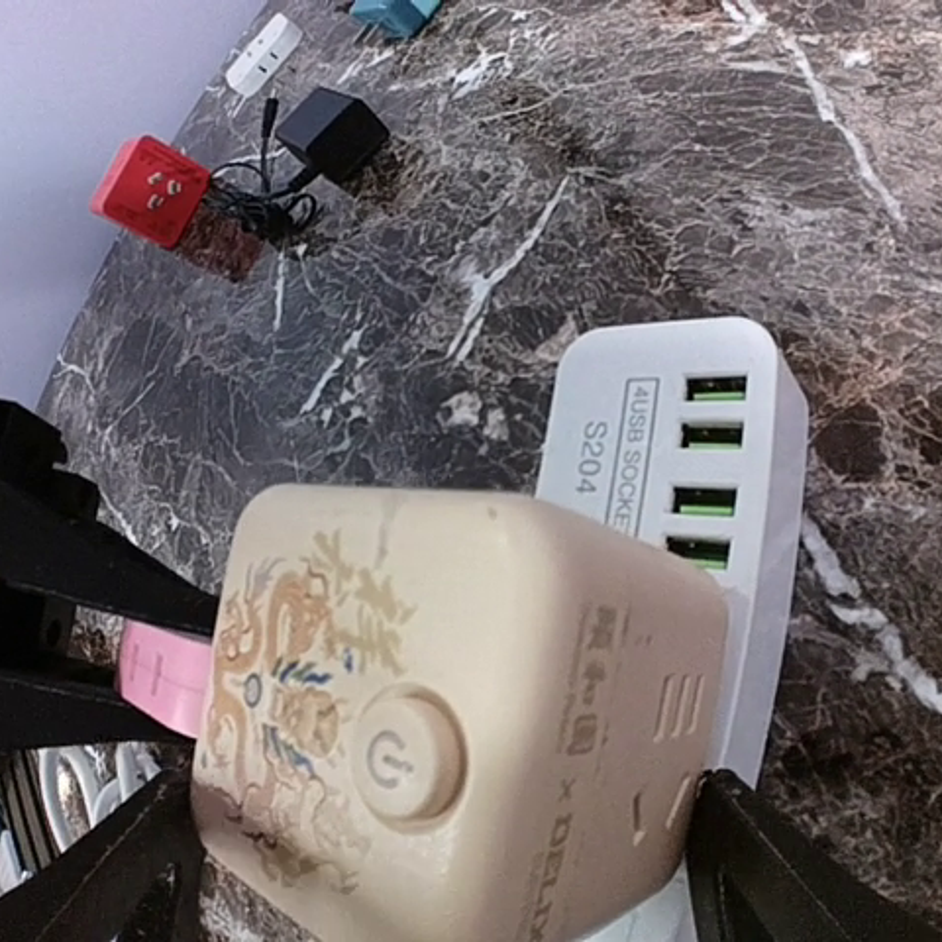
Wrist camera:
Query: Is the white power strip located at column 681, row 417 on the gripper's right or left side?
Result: right
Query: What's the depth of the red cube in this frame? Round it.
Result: 15 in
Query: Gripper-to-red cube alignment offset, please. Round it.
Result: left 8 in; up 4 in
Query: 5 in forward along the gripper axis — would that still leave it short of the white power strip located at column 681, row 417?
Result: no
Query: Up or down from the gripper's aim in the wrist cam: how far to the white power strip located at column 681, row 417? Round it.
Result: up 2 in
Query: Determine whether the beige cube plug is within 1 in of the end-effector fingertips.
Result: no
